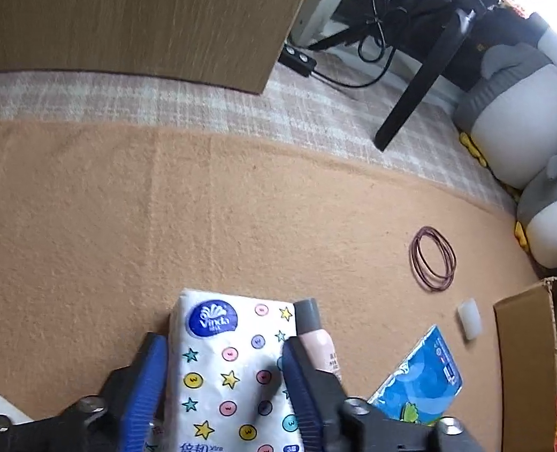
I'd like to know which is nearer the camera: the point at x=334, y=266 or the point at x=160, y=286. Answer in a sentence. The point at x=160, y=286 is nearer.
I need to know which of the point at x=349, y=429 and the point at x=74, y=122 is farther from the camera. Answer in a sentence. The point at x=74, y=122 is more distant.
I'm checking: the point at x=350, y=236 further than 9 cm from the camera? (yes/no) yes
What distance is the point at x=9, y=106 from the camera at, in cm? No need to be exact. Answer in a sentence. The depth is 15 cm.
